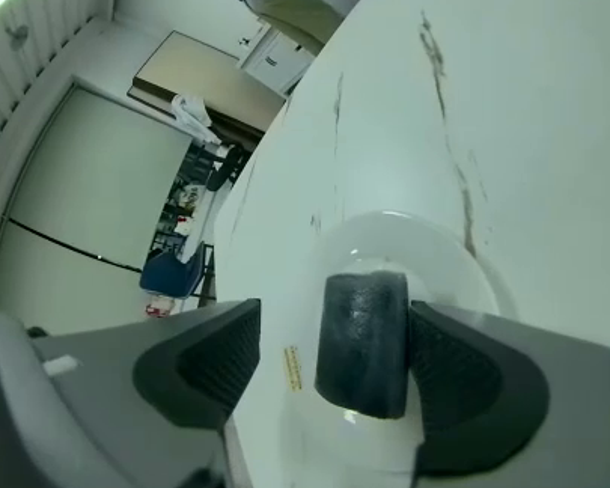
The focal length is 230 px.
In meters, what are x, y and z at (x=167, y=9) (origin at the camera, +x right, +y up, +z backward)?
(-1.938, 2.851, -1.777)

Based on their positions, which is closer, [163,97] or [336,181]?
[336,181]

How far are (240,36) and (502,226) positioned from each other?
11.322 ft

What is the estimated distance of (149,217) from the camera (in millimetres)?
2770

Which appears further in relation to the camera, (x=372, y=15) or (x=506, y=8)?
(x=372, y=15)

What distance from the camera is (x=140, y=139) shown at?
259.5cm

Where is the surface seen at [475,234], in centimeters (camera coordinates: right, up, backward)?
(9.0, 0.2, -10.2)

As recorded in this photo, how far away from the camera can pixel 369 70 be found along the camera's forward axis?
208 millimetres

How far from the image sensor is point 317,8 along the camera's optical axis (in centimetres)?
105.3

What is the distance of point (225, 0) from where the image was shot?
5.477 feet

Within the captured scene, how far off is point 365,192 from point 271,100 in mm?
3234

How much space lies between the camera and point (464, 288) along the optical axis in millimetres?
99

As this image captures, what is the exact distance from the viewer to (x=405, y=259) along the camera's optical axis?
5.10 inches

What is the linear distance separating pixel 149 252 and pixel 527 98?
349.4cm

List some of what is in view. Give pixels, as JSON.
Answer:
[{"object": "small dark block", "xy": [363, 342]}]

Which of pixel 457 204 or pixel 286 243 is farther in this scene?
pixel 286 243

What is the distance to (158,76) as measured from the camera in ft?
7.033

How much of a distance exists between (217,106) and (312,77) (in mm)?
2798
